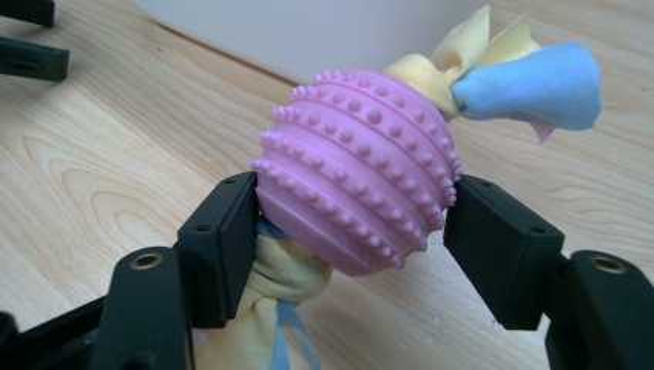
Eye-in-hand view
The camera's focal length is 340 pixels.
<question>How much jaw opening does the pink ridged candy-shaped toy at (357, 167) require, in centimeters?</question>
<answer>It measures about 5.2cm.</answer>
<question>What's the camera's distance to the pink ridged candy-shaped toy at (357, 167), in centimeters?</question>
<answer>Looks like 7.7cm.</answer>
